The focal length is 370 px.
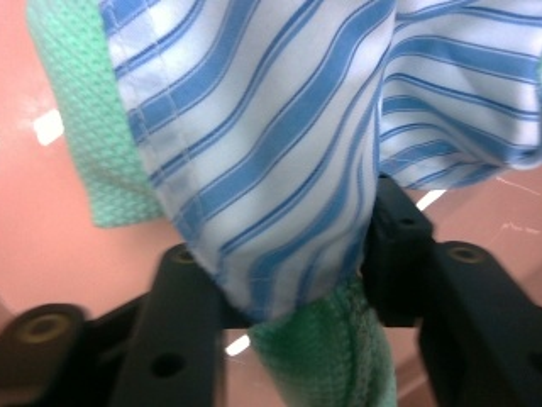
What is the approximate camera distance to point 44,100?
118 mm

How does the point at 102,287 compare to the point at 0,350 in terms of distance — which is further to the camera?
the point at 102,287

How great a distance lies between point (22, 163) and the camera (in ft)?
0.403

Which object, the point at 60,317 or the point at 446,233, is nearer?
the point at 60,317

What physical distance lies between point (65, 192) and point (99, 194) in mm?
42

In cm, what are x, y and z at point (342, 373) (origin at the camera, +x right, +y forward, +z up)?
(1.6, 7.9, -3.7)

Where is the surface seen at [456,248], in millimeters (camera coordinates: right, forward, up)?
(38, 74, -9)

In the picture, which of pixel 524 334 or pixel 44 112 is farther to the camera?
pixel 44 112

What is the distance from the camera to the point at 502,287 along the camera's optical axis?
63 mm

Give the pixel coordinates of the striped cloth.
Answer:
[278,143]

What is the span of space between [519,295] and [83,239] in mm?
127

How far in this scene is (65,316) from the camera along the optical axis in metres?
0.062

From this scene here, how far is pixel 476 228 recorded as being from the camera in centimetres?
12.2

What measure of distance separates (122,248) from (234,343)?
5.1 cm

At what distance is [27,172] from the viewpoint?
12.4 cm

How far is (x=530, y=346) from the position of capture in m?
0.051

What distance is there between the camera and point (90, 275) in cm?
13.2
